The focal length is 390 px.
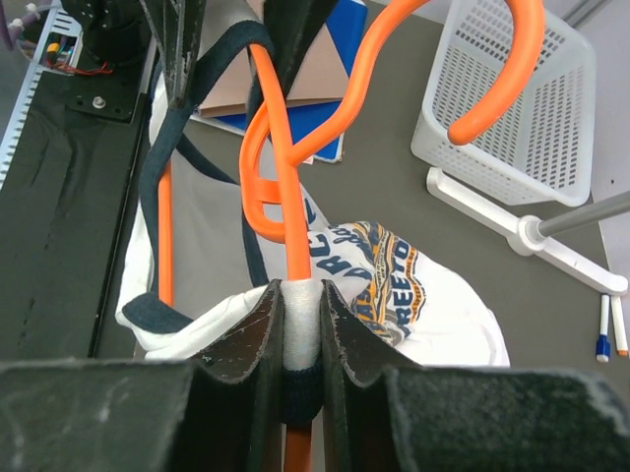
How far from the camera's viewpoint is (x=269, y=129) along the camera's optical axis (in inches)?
6.20

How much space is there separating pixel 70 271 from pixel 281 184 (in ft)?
1.16

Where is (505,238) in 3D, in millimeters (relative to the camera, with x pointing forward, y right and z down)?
(586, 291, -1)

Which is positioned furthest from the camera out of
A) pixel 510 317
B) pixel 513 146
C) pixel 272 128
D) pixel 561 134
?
pixel 513 146

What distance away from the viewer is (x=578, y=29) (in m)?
0.75

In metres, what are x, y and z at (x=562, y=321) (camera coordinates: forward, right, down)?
(0.571, 0.371, 0.122)

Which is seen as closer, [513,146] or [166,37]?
[166,37]

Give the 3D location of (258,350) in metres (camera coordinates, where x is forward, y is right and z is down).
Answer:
(0.084, -0.012, 0.024)

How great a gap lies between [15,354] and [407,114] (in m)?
0.58

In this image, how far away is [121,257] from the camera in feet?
1.39

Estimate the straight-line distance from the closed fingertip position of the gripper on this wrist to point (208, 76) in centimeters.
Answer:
11.2

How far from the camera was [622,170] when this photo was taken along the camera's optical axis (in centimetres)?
64.0

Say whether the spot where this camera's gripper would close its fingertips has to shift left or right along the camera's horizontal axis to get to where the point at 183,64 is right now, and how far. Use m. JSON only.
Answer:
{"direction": "left", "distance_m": 0.051}

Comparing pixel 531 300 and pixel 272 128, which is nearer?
pixel 272 128

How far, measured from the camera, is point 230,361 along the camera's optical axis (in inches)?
3.03

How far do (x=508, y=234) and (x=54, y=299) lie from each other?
1.931 feet

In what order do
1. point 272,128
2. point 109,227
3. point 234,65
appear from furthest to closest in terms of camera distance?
point 234,65
point 109,227
point 272,128

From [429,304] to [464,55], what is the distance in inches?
18.85

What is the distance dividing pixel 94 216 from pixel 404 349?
0.37m

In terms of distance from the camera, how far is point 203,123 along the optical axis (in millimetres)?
492

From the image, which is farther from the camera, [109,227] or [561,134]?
[561,134]

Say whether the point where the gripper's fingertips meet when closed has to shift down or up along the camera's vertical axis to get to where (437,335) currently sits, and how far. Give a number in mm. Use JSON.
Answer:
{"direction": "down", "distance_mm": 93}

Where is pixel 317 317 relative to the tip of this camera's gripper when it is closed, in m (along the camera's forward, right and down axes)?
(-0.028, 0.005, 0.004)

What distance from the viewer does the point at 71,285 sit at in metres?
0.39

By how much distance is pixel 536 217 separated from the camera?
1.889 feet

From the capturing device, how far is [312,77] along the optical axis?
1.794 ft

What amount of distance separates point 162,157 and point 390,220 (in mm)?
377
